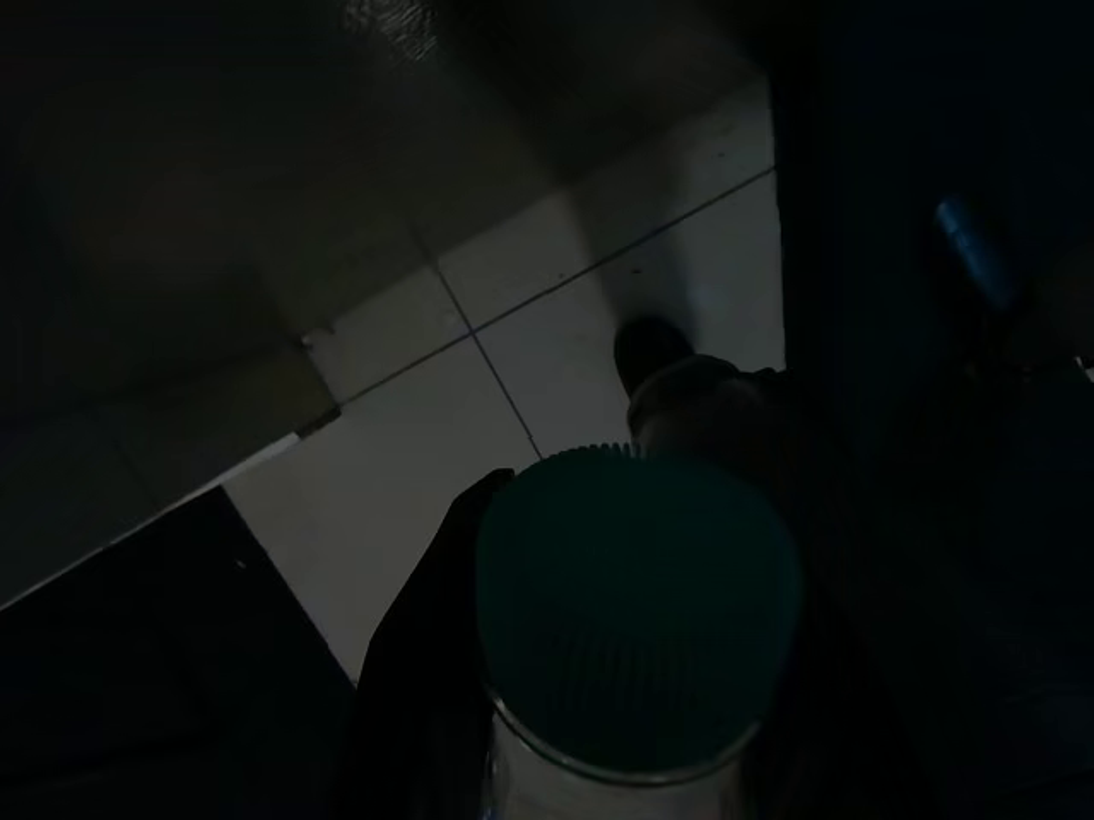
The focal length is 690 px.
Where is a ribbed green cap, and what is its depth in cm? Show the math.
Position in the image: (640, 581)
Endpoints: (477, 583), (789, 641)
Apparent span = sqrt((789 - 477)^2 + (641 - 583)^2) = 317 px
True span: about 3.1 cm
Distance from the camera = focal length * true span / apparent span = 690 * 3.1 / 317 = 6.7 cm
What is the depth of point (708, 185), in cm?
58.2
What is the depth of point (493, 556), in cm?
7.1
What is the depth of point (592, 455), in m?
0.08
